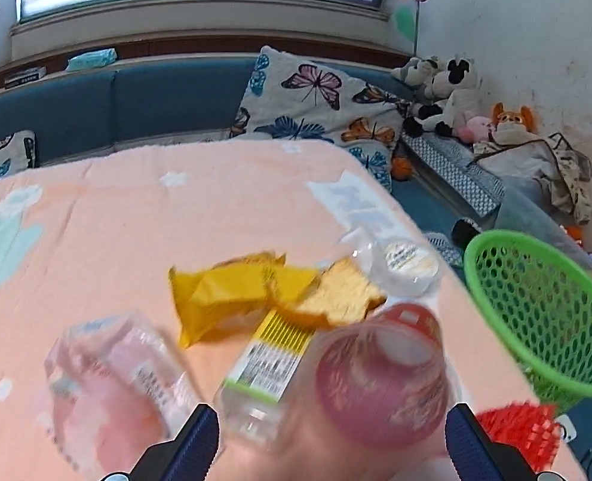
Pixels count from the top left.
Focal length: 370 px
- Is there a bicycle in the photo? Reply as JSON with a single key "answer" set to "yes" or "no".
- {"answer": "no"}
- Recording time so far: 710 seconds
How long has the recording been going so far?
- The recording has been going for 710 seconds.
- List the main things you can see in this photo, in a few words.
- Yellow wrapper, bread, plastic packaging, basket, butterfly cushion, plush toys
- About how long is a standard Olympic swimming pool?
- A standard Olympic swimming pool is 50 metres long.
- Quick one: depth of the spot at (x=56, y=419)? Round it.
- 0.16 metres
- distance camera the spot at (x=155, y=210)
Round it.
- 0.43 metres
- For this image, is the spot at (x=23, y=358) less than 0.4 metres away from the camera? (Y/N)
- Y
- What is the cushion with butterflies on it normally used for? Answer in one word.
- Comfort
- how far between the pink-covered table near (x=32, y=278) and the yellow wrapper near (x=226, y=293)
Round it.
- 0.25 metres
